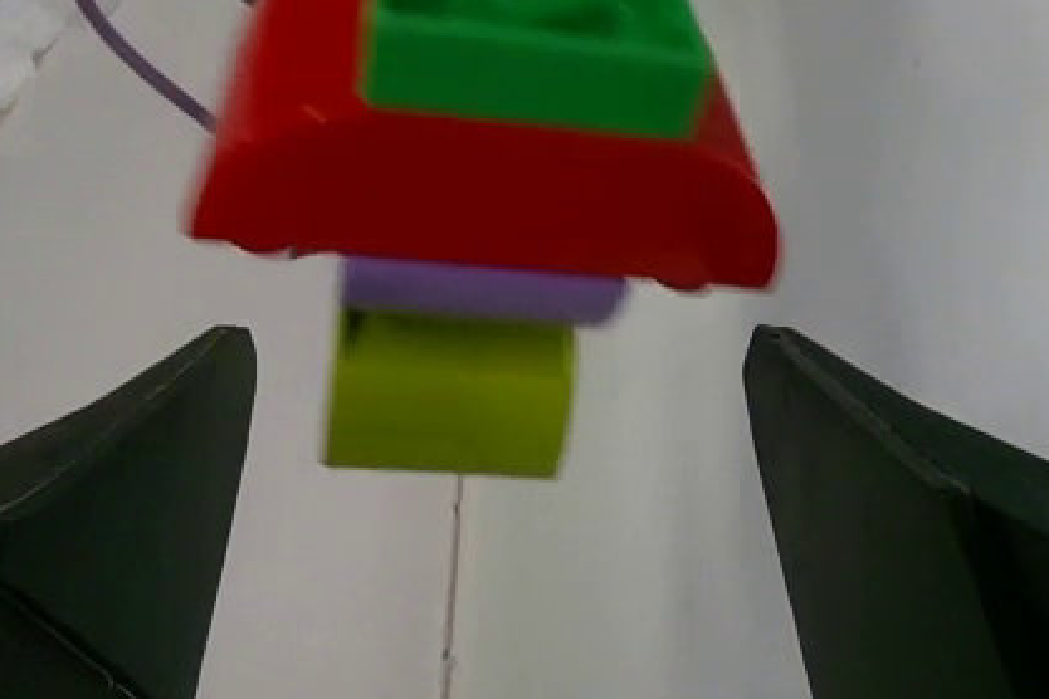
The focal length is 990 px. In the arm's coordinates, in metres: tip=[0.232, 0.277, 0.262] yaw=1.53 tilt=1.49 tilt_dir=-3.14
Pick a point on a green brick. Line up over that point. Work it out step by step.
Green brick: pixel (529, 3)
Where the gripper would land: (861, 672)
Offset right in the image ≈ 0.035 m (as if seen from straight overhead; perspective puts the point's pixel left of the landing spot)
Offset up in the image ≈ -0.001 m
Image right, in the arm's axes = (cos(yaw), sin(yaw)) = (cos(1.53), sin(1.53)) = (0.041, 0.999)
Image up, in the arm's axes = (-sin(yaw), cos(yaw)) = (-0.999, 0.041)
Move = offset right × image right + offset up × image up = 0.035 × (0.041, 0.999) + (-0.001) × (-0.999, 0.041) = (0.002, 0.035) m
Target = tip + move = (0.232, 0.277) + (0.002, 0.035) = (0.234, 0.312) m
Length of the move = √(0.002² + 0.035²) = 0.035 m
Lined up to begin with (within 0.02 m)? 0.035 ≥ 0.02, so no
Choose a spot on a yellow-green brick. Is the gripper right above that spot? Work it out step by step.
Yellow-green brick: pixel (433, 393)
Where the gripper would land: (861, 672)
Offset right in the image ≈ 0.003 m
Offset up in the image ≈ -0.017 m (as if seen from straight overhead; perspective puts the point's pixel above the landing spot)
Image right, in the arm's axes = (cos(yaw), sin(yaw)) = (cos(1.53), sin(1.53)) = (0.041, 0.999)
Image up, in the arm's axes = (-sin(yaw), cos(yaw)) = (-0.999, 0.041)
Move = offset right × image right + offset up × image up = 0.003 × (0.041, 0.999) + (-0.017) × (-0.999, 0.041) = (0.017, 0.002) m
Target = tip + move = (0.232, 0.277) + (0.017, 0.002) = (0.249, 0.279) m
Length of the move = √(0.017² + 0.002²) = 0.017 m
Lined up (within 0.02 m)? 0.017 < 0.02, so yes
